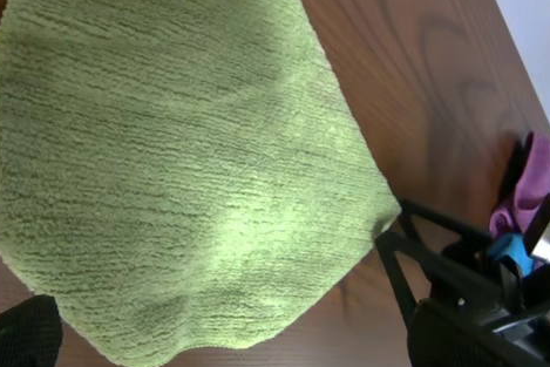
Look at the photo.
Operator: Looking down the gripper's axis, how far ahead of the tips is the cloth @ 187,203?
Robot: approximately 3.7 inches
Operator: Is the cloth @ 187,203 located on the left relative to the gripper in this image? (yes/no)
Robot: yes
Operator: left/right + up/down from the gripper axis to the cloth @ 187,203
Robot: left: 0.8 inches; down: 0.8 inches
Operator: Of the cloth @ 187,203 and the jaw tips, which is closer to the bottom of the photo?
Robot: the jaw tips
